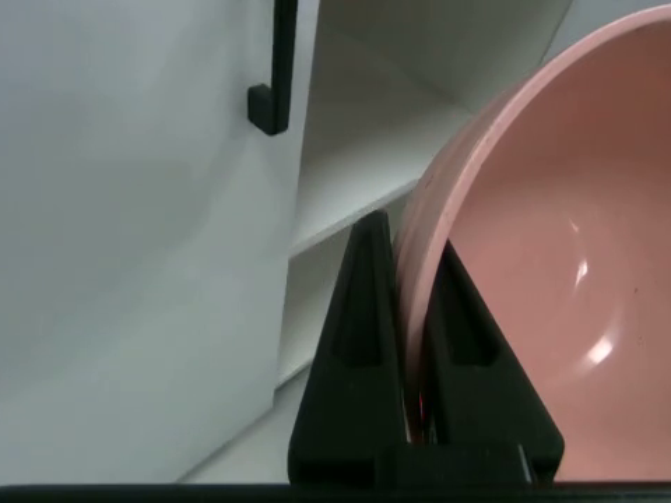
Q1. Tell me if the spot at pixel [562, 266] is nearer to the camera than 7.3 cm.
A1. nope

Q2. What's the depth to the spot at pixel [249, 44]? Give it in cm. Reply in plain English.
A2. The spot at pixel [249, 44] has a depth from the camera of 20.7 cm.

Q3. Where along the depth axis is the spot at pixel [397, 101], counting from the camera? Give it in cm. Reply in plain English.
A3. The z-distance from the camera to the spot at pixel [397, 101] is 64.1 cm.

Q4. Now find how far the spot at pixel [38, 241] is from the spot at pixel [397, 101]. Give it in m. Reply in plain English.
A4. The 3D distance between the spot at pixel [397, 101] and the spot at pixel [38, 241] comes to 0.530 m.

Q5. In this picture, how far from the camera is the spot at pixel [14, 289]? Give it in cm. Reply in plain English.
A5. The spot at pixel [14, 289] lies at roughly 20.6 cm from the camera.

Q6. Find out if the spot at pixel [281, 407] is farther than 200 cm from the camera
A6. nope

